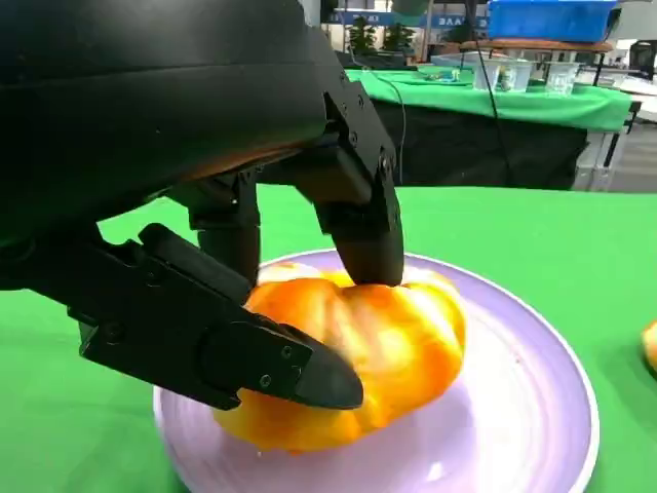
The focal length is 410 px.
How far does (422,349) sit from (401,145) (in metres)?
0.741

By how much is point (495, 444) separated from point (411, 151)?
2.404 feet

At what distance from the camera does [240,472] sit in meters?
0.159

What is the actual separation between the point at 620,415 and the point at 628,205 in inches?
14.55

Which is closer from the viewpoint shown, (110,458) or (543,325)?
(110,458)

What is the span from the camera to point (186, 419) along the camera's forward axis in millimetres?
174

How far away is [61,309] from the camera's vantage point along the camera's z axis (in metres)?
0.265

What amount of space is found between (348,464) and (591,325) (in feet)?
0.616

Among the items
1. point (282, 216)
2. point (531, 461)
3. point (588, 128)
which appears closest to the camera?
point (531, 461)

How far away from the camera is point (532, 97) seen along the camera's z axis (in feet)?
2.533

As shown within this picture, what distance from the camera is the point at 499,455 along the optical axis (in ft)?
0.546

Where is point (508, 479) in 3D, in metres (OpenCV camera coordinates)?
(0.068, 0.090, 0.155)

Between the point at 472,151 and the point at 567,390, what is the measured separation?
71.5cm

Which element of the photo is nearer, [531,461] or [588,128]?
[531,461]

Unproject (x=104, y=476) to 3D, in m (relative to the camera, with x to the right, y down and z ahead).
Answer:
(-0.092, 0.091, 0.160)

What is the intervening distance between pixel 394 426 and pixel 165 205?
36.1cm

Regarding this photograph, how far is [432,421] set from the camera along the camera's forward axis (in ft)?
0.605

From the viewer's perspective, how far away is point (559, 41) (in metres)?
0.811

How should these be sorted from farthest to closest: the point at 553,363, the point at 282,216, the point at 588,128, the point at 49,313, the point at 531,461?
the point at 588,128 > the point at 282,216 > the point at 49,313 > the point at 553,363 > the point at 531,461

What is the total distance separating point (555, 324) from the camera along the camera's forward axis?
10.12 inches

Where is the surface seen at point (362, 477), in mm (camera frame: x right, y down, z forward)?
(11, 91, 159)

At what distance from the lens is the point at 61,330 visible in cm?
24.4
